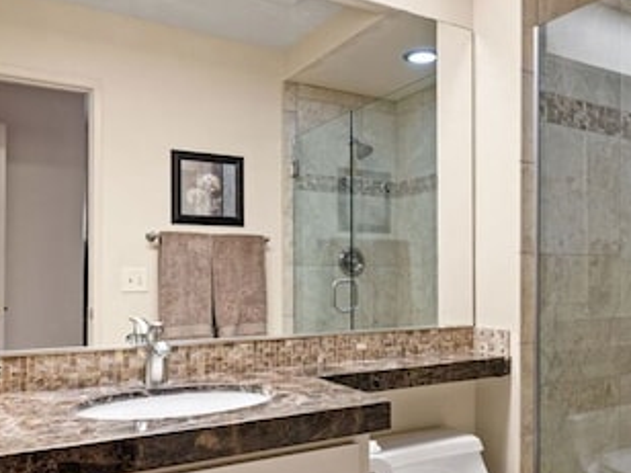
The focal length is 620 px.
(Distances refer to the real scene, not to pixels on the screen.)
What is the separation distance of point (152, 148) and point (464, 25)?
1.21 metres

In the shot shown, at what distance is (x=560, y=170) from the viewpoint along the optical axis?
7.02 feet

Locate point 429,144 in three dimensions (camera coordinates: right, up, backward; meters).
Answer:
(0.44, 0.34, -2.33)

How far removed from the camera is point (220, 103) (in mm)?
1987

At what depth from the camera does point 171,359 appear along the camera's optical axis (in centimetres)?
178

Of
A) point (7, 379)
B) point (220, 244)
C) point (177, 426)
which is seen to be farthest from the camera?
point (220, 244)

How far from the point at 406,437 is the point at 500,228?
0.80m

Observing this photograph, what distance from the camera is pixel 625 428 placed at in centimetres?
217

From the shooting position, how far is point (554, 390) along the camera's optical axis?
2098mm

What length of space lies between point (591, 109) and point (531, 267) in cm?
65

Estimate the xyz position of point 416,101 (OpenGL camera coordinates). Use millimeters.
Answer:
(390, 500, -2319)

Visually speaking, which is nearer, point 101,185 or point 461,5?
point 101,185

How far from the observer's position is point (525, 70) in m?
2.11

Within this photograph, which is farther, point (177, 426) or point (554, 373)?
point (554, 373)

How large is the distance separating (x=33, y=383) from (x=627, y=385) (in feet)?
6.49

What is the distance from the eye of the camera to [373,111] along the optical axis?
2.28 meters

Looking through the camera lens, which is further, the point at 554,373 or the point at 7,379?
the point at 554,373

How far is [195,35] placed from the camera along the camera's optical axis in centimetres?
197

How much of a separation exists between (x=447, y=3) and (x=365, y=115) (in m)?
0.51

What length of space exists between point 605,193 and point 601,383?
0.72 m

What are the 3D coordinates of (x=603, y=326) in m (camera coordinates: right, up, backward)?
(1.09, -0.34, -2.17)

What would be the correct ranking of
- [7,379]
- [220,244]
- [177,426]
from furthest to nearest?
[220,244] > [7,379] > [177,426]

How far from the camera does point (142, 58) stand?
1.90 m
